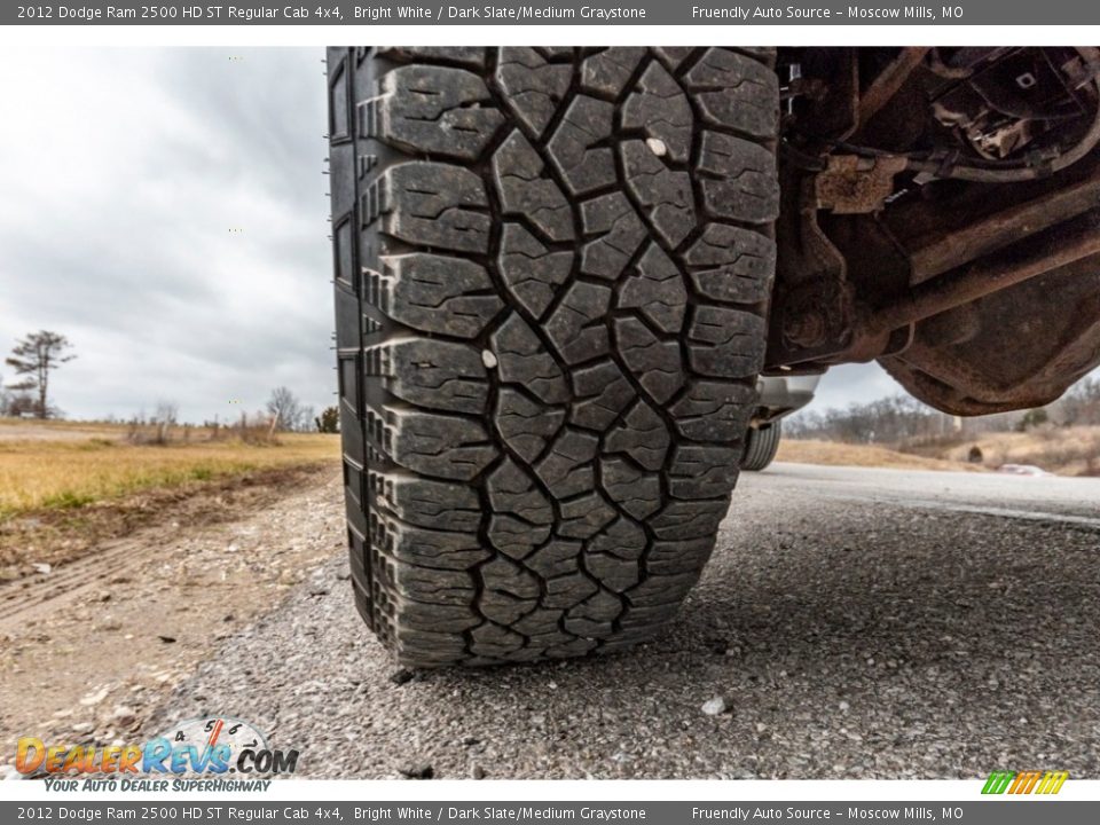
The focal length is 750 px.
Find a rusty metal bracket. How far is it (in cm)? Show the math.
Position in the image: (856, 183)
Edge pixels: (814, 195), (904, 167)
Size in the image = √((904 - 814)² + (195 - 167)²) = 94 px
Physical size ≈ 8.0 cm
Distance = focal length · physical size / size in the image = 750 · 8.0 / 94 = 63.8 cm
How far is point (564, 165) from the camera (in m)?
0.473
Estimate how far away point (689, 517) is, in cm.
56.1
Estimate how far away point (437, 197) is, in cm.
46.4
